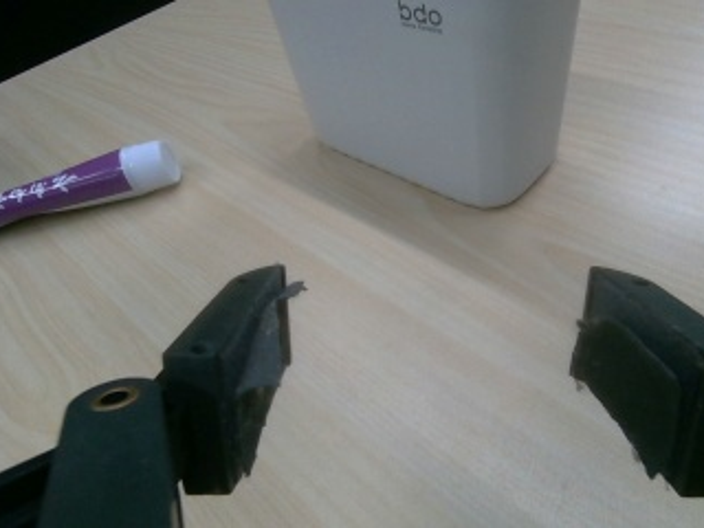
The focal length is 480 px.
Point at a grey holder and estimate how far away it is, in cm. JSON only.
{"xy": [432, 89], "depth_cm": 20.2}
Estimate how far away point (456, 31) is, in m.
0.174
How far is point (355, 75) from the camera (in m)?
0.229
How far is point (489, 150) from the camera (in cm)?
20.9
